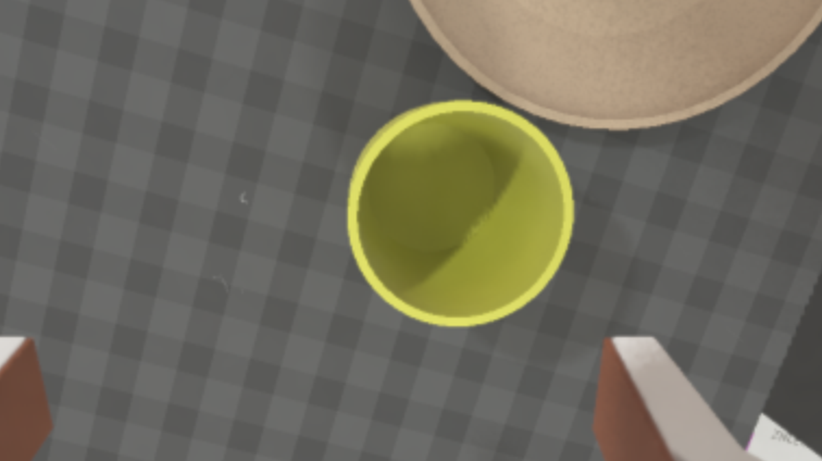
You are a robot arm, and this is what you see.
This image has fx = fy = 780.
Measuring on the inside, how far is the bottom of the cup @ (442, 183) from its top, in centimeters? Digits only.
7
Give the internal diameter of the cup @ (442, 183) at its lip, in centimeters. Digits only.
5
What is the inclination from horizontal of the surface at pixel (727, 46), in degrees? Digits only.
29
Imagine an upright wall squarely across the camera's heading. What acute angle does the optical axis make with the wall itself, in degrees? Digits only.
11
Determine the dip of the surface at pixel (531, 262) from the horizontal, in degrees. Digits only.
89
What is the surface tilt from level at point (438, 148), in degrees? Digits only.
0
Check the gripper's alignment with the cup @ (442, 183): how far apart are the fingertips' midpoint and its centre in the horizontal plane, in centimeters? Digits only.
4
